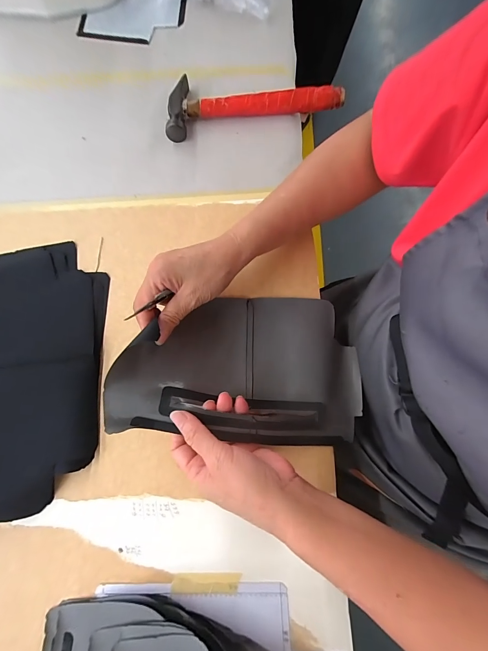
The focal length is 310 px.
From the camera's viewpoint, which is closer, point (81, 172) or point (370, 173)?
point (370, 173)

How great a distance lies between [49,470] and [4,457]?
45mm

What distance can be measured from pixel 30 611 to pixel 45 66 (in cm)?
72.4

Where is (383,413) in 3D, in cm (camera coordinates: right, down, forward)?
(15.4, 9.7, 34.1)

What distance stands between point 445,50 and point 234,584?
51.2cm

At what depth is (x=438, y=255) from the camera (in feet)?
0.803

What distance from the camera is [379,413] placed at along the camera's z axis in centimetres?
35.1

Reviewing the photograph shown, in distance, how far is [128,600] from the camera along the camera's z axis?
0.988 feet

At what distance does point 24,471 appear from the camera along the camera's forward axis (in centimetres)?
31.3

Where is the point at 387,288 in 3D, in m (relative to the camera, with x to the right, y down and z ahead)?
(0.173, -0.045, 0.372)

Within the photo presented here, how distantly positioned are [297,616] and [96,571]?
0.206 m

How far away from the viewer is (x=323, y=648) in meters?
0.288

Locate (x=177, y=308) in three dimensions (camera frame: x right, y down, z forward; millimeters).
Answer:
(-68, -17, 309)

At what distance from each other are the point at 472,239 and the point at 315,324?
0.173m

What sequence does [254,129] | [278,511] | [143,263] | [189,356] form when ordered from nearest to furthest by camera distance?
[278,511], [189,356], [143,263], [254,129]

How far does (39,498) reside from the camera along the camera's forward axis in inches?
12.69

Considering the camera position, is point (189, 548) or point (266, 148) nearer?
point (189, 548)

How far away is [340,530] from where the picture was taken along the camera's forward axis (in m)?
0.240

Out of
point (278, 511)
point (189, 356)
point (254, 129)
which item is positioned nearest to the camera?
point (278, 511)

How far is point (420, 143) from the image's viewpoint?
26.7 centimetres

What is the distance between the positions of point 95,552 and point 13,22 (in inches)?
29.99

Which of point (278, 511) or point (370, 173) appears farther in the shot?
point (370, 173)

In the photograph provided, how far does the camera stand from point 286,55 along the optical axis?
0.479m
